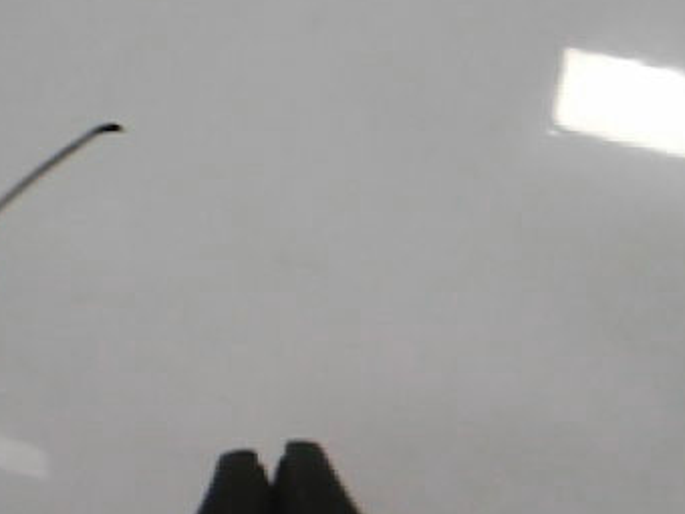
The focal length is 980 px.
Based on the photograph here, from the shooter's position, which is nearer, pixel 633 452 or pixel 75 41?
pixel 633 452

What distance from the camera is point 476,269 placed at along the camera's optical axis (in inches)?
10.63

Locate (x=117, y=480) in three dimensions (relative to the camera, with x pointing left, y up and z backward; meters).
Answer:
(0.063, -0.062, -0.272)

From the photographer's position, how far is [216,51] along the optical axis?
0.316 meters

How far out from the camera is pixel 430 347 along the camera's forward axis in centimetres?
26.5

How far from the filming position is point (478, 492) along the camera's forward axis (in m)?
0.250

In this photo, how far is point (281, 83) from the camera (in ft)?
1.000

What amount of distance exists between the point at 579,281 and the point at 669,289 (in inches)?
0.86

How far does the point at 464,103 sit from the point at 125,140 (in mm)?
107

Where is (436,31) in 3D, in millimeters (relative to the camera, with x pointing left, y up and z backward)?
(-28, 68, -300)

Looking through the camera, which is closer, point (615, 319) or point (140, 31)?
point (615, 319)

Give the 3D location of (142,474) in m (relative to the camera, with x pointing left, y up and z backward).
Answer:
(0.056, -0.060, -0.271)

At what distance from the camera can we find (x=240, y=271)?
0.935 ft

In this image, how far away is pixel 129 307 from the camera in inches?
11.40

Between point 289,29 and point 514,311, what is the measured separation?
117 mm

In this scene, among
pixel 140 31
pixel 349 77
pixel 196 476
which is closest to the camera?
pixel 196 476

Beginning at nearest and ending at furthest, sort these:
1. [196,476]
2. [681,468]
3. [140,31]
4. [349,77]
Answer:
[681,468]
[196,476]
[349,77]
[140,31]

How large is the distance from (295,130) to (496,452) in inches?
4.40

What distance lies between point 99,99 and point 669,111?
174mm

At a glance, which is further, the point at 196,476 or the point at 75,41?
the point at 75,41

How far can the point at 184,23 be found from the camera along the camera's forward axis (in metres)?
0.324

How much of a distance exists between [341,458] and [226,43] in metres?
0.139

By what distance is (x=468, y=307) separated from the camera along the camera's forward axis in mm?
267
